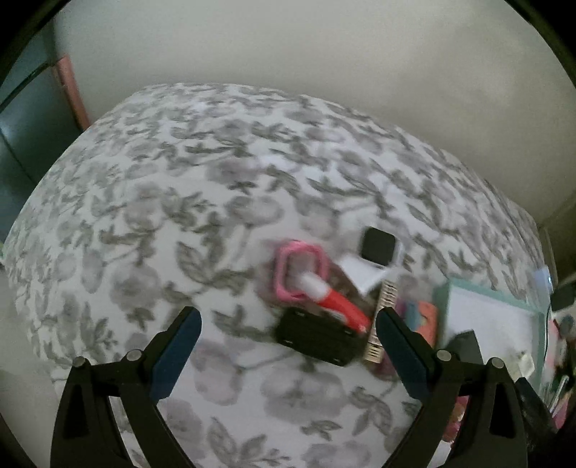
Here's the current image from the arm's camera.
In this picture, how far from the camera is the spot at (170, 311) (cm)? The depth is 18.8 cm.
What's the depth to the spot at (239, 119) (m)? Looks like 0.339 m.
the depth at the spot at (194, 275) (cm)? About 20.8 cm from the camera.
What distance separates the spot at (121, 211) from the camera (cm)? 23.8 cm.
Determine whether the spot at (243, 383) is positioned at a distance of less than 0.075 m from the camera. No
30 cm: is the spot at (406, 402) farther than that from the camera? No
